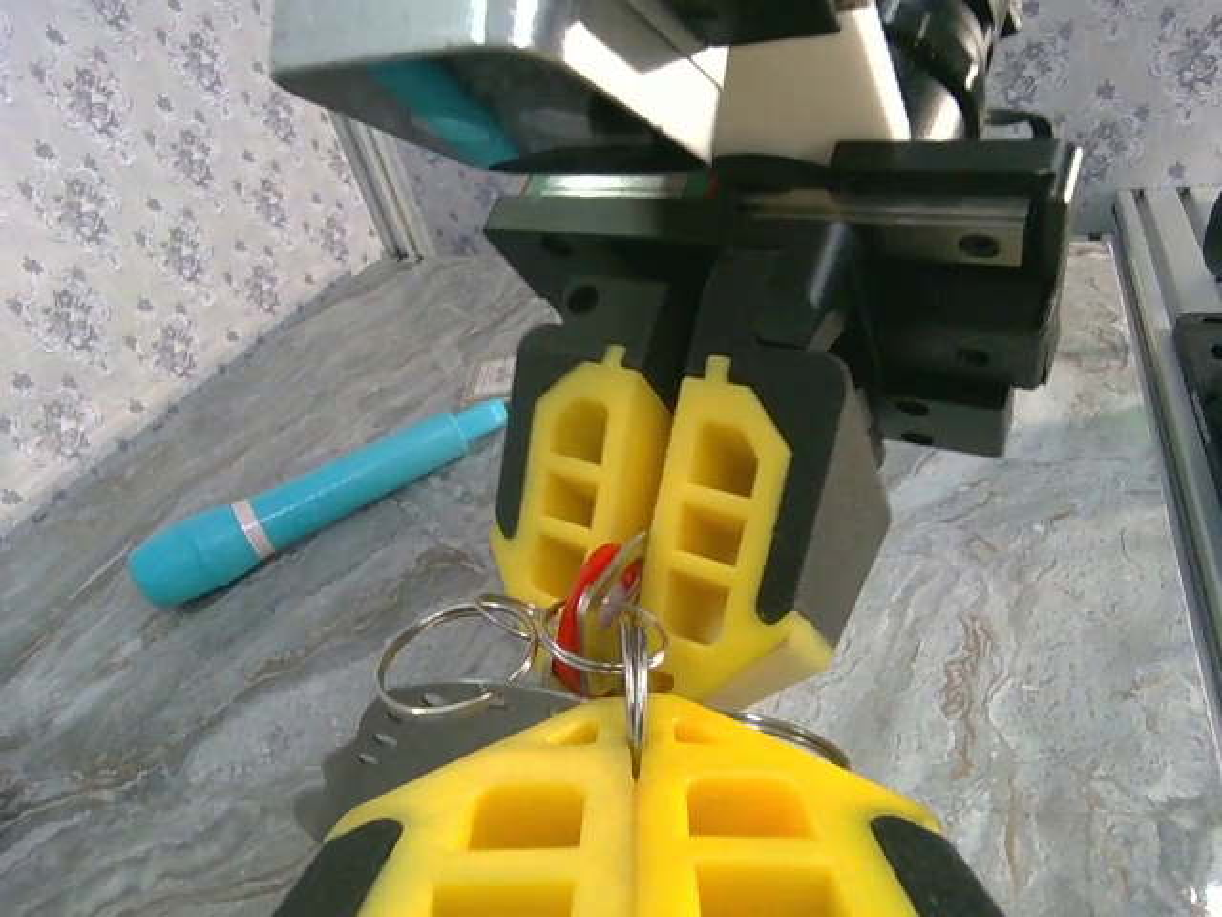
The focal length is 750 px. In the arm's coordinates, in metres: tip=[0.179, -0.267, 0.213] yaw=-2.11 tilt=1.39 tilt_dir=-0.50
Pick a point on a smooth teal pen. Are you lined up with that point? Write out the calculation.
Smooth teal pen: at (210, 549)
Where the gripper would land if lowered straight down: below the image
Gap right in the image ≈ -0.271 m
Gap up in the image ≈ 0.253 m
Image right, in the arm's axes = (cos(yaw), sin(yaw)) = (cos(-2.11), sin(-2.11)) = (-0.513, -0.858)
Image up, in the arm's axes = (-sin(yaw), cos(yaw)) = (0.858, -0.513)
Move = gap right * image right + gap up * image up = -0.271 * (-0.513, -0.858) + 0.253 * (0.858, -0.513) = (0.356, 0.103) m
Target = tip + move = (0.179, -0.267) + (0.356, 0.103) = (0.535, -0.164) m
Length of the move = sqrt(0.356^2 + 0.103^2) = 0.371 m
Lined up (within 0.02 m)? 0.371 >= 0.02, so no
